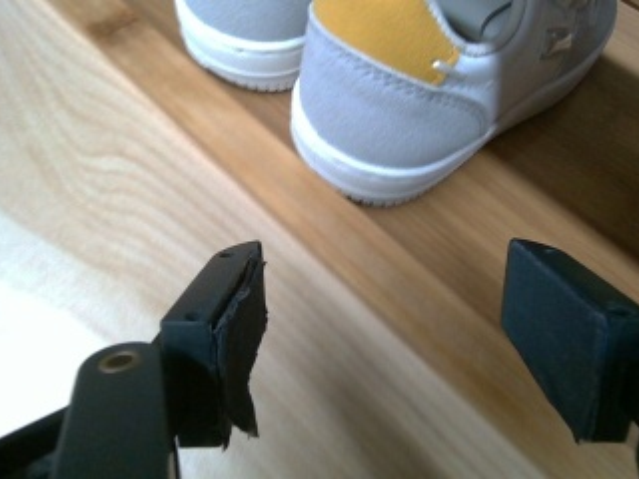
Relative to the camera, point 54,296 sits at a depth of 14.1 cm.
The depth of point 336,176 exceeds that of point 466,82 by 3.0 cm.
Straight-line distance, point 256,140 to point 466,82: 8.1 cm.
